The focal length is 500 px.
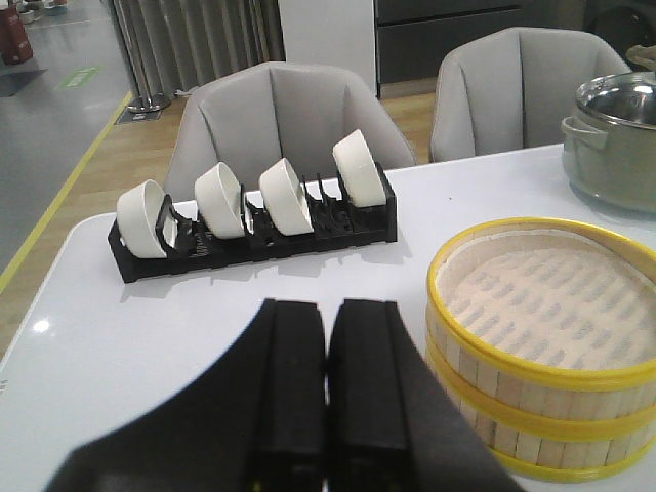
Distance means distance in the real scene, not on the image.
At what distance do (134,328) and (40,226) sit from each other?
2.305m

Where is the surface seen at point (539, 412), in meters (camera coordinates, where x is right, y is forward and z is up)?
(0.164, 0.395, -0.147)

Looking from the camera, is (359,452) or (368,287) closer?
(359,452)

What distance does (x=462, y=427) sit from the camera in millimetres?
74

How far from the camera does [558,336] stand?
444 millimetres

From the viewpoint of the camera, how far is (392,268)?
698mm

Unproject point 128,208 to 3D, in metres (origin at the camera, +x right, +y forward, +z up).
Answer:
(-0.274, 0.692, 0.020)

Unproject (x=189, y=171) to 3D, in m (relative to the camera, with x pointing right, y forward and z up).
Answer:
(-0.263, 0.947, 0.097)

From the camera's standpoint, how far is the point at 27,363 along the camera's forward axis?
0.609 metres

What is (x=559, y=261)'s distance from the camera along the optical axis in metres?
0.523

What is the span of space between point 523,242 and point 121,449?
53.3cm

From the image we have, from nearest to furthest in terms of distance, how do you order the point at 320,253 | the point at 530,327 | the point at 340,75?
the point at 530,327 → the point at 320,253 → the point at 340,75

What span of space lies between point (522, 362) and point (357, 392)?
0.335 m

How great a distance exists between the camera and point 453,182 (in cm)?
88.0

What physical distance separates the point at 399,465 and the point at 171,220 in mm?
752

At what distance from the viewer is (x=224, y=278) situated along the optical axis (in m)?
0.713

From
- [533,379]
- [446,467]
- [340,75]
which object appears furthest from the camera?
[340,75]

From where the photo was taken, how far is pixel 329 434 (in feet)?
0.243

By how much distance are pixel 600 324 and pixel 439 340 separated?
5.62 inches

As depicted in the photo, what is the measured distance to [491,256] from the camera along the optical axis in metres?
0.537

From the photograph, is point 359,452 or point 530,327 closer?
point 359,452

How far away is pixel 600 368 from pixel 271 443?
16.44 inches
